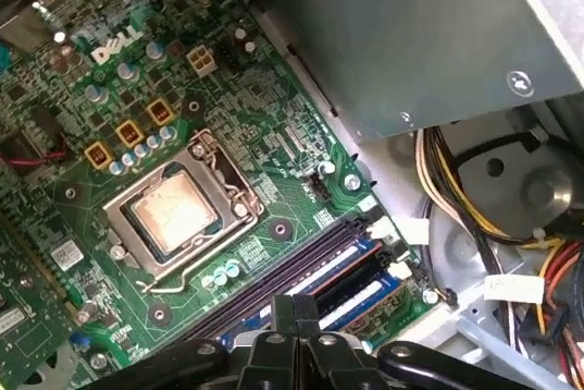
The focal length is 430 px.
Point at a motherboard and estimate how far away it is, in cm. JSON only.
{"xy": [111, 197], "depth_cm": 21.1}
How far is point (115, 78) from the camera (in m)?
0.212
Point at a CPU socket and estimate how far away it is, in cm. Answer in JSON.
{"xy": [188, 208], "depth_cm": 21.0}
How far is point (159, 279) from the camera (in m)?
0.212
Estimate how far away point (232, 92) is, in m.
0.214
